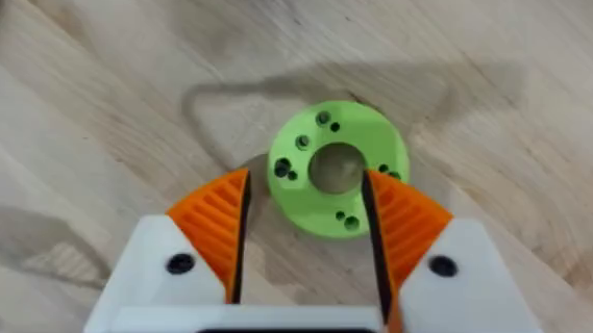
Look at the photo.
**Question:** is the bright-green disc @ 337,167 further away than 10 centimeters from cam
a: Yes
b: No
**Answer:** a

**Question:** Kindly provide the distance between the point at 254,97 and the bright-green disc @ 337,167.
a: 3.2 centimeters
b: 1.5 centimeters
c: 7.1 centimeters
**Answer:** c

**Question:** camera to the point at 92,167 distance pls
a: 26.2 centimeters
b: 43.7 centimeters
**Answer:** a

